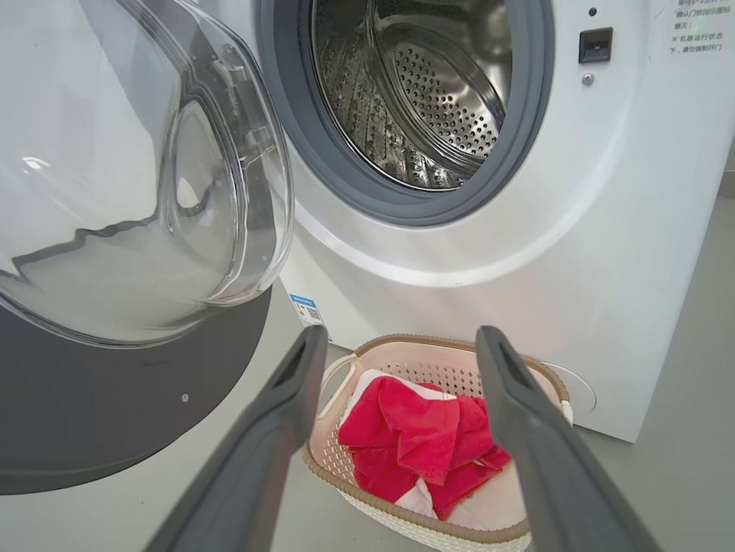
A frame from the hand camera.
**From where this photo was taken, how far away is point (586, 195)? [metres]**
About 0.337 metres.

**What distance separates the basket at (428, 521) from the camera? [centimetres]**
That's 34.7 centimetres.

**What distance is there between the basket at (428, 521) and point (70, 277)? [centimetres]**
Just about 35.6 centimetres.

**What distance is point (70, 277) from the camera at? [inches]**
It's 9.6 inches away.

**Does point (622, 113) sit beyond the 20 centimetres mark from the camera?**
yes

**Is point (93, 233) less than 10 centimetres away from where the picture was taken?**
no

